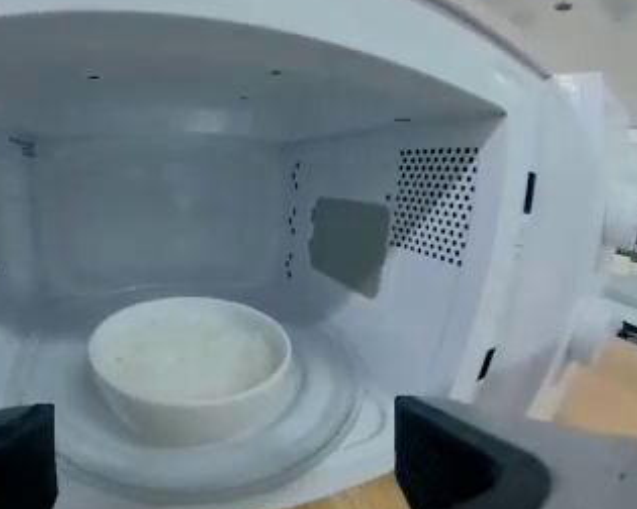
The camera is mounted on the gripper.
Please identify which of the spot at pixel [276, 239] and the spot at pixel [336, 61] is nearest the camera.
the spot at pixel [336, 61]
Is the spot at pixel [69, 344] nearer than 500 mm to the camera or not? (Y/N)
Y
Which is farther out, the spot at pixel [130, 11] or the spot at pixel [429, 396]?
the spot at pixel [429, 396]
